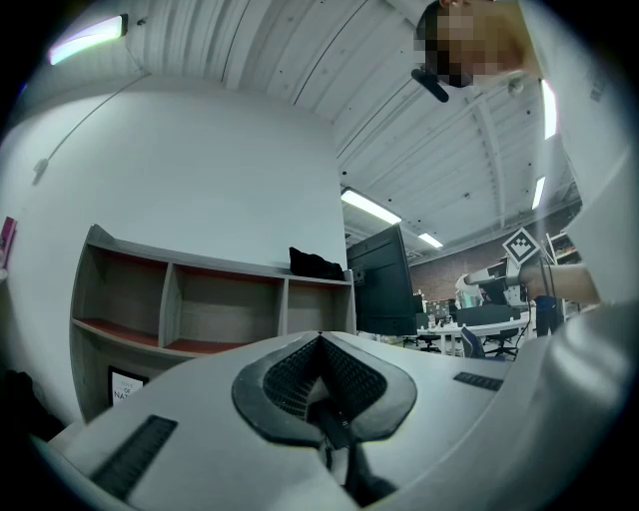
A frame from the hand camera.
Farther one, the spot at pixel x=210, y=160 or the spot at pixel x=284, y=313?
the spot at pixel x=210, y=160
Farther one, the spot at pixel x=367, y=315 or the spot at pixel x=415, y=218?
the spot at pixel x=415, y=218
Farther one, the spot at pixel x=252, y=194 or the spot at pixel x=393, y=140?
the spot at pixel x=393, y=140
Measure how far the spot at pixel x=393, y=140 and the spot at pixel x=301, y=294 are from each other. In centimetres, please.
approx. 198.4 centimetres
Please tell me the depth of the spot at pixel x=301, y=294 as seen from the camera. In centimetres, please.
approx. 58.7 centimetres
